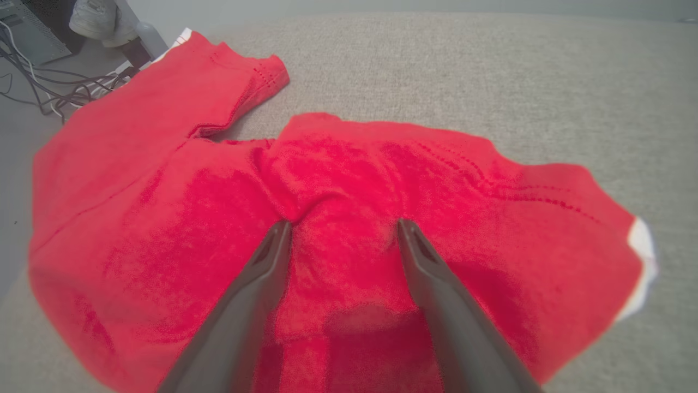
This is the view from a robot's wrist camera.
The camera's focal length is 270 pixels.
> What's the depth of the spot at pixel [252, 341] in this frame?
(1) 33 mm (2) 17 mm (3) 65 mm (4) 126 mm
(3)
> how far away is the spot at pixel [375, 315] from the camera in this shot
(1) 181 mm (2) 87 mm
(2)
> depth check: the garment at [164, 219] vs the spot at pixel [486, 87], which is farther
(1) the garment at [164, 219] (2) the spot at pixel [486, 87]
(2)
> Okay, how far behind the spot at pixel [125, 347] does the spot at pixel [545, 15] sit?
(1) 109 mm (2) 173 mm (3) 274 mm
(1)
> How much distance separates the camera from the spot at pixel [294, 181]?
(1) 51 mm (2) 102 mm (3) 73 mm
(2)
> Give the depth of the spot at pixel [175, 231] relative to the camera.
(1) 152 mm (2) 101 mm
(2)
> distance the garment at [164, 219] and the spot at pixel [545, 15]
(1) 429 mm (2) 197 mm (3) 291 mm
(3)
